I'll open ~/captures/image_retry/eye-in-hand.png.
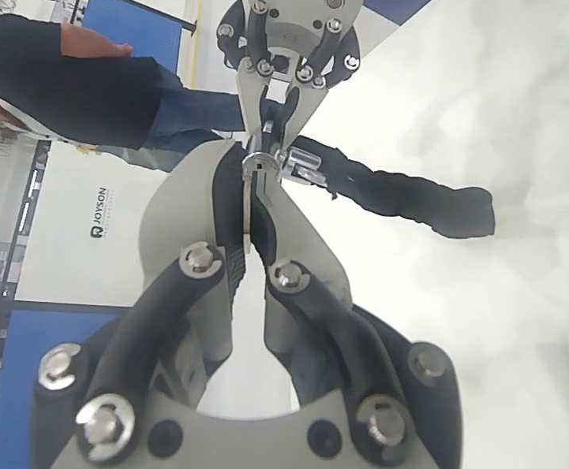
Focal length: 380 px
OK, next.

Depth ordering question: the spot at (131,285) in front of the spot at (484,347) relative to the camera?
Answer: no
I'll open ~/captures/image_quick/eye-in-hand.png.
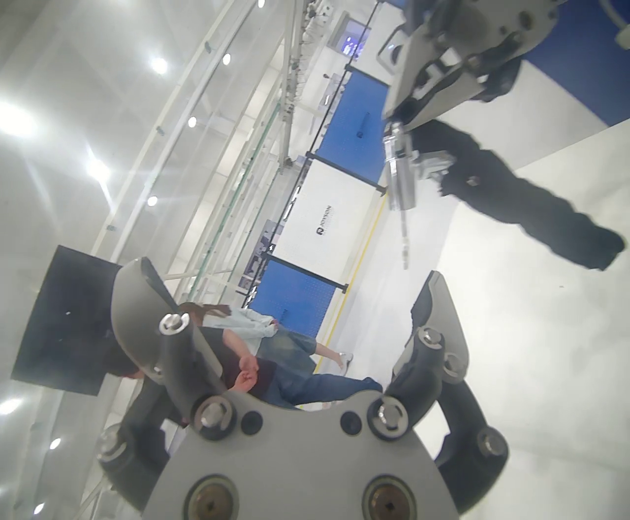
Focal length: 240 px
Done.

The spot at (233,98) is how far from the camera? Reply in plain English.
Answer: Around 528.2 centimeters.
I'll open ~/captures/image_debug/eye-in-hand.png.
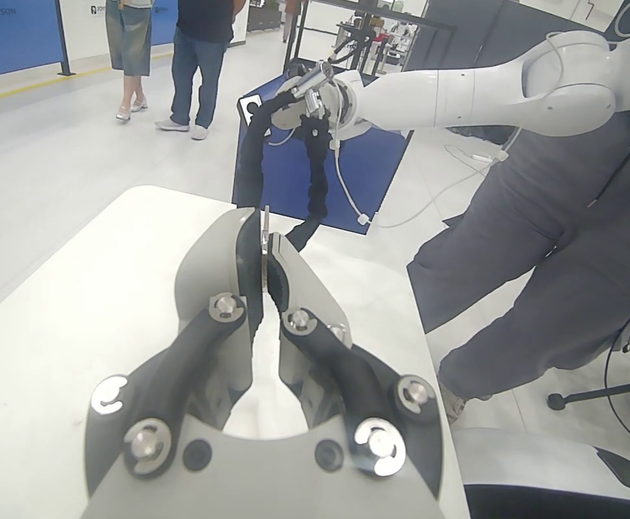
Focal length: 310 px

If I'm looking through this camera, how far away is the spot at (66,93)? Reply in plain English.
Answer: Approximately 250.7 centimeters.
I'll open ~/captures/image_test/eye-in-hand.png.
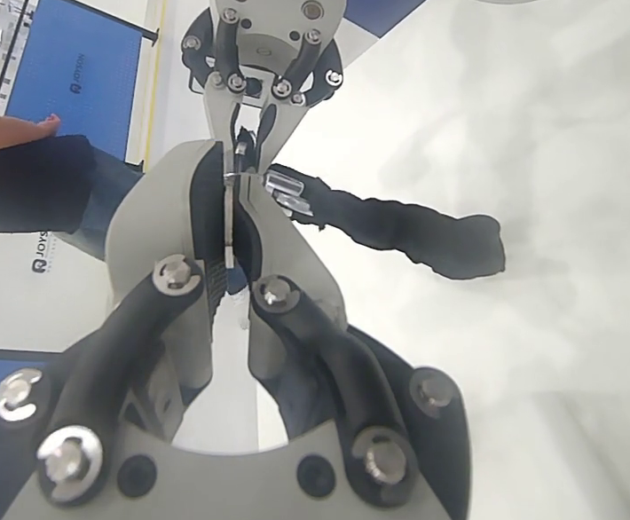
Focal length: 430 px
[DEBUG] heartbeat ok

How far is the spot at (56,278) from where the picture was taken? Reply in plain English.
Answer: That's 267.7 centimeters.
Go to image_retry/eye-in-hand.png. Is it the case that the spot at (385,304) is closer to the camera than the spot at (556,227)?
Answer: no
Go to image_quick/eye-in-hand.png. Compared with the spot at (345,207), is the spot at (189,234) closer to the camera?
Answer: no
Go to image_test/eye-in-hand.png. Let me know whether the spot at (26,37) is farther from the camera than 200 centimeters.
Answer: yes
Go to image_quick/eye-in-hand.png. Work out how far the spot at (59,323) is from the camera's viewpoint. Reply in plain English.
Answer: I'd say 270.0 centimeters.
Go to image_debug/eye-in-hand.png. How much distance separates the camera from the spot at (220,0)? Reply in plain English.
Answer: Somewhere near 175.2 centimeters.
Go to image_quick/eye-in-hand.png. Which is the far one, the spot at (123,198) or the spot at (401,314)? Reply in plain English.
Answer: The spot at (123,198) is more distant.
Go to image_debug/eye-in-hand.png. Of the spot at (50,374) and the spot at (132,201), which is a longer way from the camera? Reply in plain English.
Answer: the spot at (132,201)
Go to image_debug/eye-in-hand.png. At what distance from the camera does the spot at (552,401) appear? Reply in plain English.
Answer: Somewhere near 132.3 centimeters.
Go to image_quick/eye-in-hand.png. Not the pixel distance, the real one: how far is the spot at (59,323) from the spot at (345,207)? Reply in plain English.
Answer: That's roughly 388.7 centimeters.
